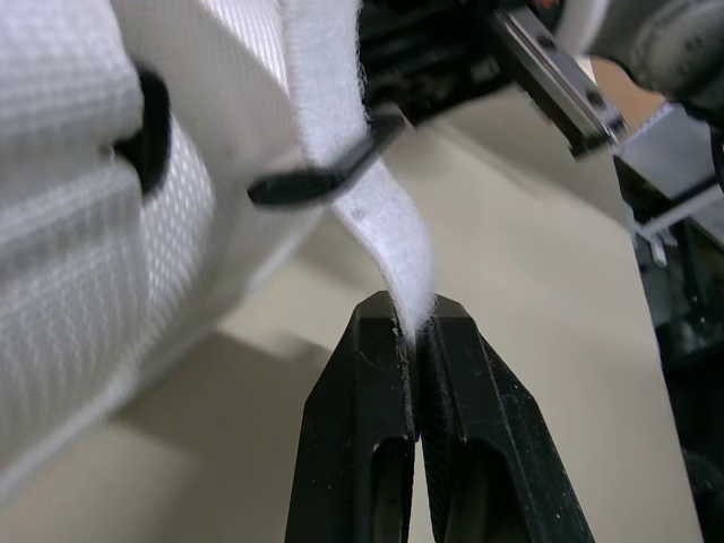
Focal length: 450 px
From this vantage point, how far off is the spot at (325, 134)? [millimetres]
approximately 67 millimeters
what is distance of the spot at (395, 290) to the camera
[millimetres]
approximately 75 millimeters
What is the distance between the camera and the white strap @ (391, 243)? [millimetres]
approximately 75 millimeters
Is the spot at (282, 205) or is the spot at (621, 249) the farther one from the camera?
the spot at (621, 249)
